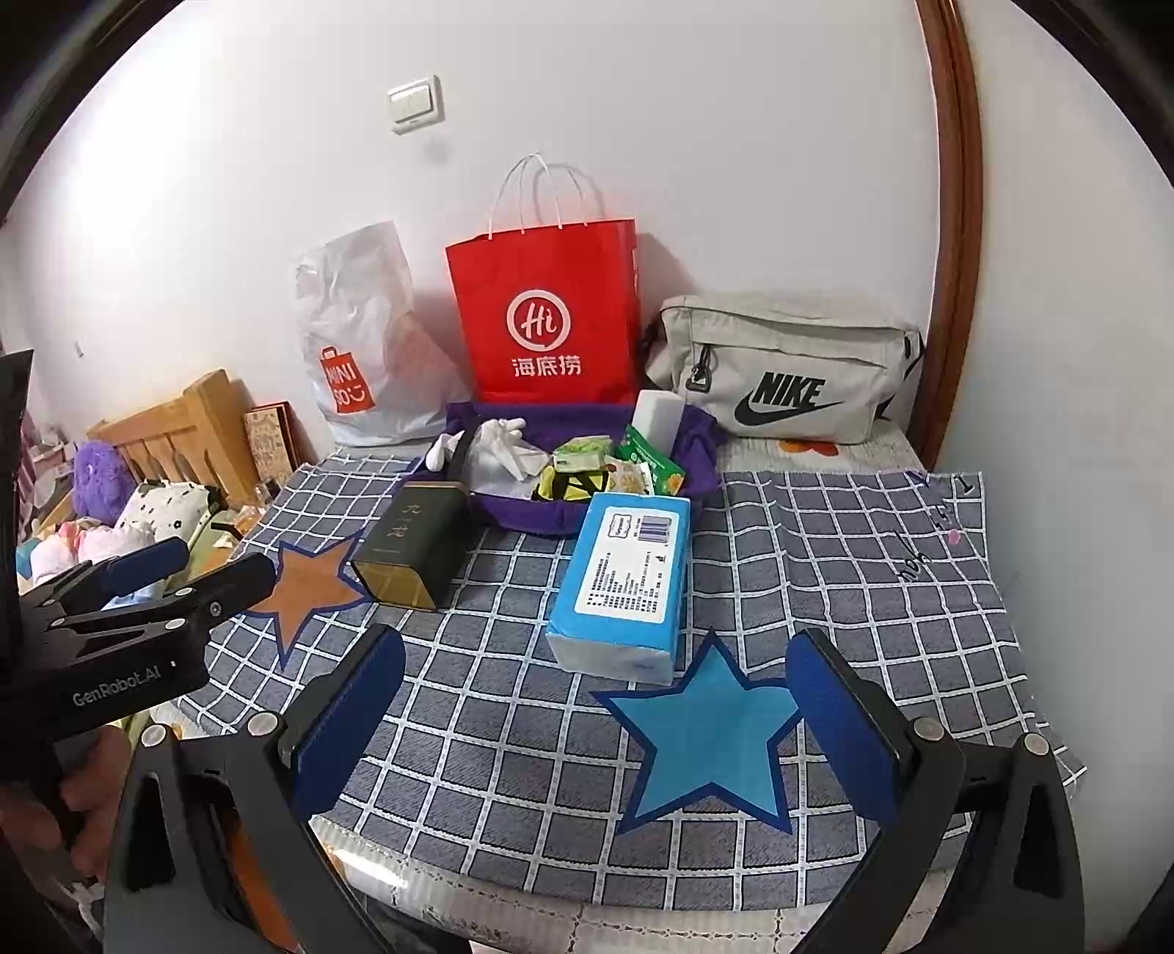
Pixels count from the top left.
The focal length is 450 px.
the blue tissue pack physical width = 3.5 inches
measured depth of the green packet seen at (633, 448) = 20.1 inches
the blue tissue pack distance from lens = 11.9 inches
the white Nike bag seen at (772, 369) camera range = 20.1 inches
